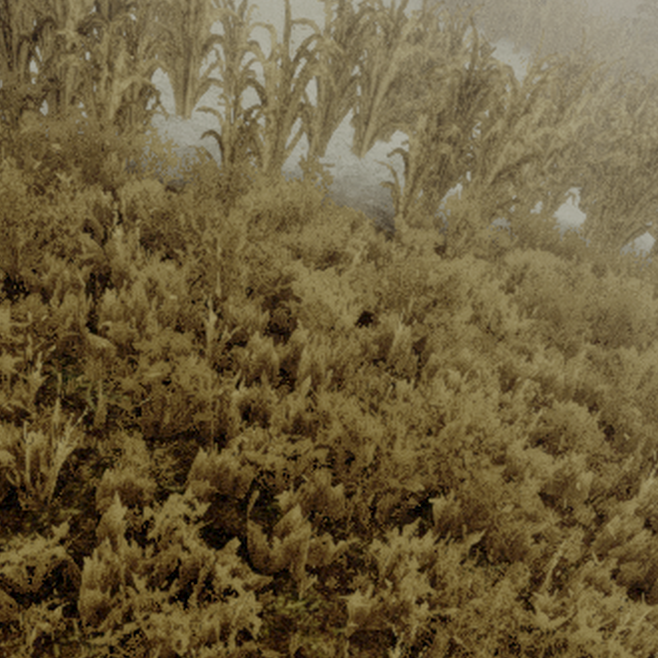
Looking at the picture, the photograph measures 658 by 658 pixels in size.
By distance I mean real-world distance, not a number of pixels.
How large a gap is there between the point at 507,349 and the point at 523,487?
1.54 meters

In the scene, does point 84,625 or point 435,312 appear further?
point 435,312

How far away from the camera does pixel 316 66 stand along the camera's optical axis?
21.4ft

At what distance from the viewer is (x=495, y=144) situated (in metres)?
7.01

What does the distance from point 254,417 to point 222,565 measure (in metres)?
1.17

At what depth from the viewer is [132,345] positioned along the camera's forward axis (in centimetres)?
430

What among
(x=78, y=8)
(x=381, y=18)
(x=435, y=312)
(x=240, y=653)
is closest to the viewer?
(x=240, y=653)

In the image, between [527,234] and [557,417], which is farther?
[527,234]

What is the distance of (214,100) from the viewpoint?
30.0 ft

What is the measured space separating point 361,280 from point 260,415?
190 cm

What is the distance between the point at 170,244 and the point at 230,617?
328 centimetres

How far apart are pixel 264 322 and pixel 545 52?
60.7 ft

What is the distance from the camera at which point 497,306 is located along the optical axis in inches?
208

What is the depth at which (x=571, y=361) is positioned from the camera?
520 cm

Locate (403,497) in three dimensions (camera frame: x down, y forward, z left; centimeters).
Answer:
(105, 382, -47)

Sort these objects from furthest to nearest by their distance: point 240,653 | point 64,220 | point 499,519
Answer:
1. point 64,220
2. point 499,519
3. point 240,653

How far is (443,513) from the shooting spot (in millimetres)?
3594

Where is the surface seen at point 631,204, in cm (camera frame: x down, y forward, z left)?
(-157, 797, -389)

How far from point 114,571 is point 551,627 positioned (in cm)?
201

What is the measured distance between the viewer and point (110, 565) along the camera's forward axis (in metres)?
2.80

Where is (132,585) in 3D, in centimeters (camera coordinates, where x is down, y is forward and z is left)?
(121, 299, 90)

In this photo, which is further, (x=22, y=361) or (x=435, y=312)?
(x=435, y=312)

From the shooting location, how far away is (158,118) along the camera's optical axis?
801 centimetres
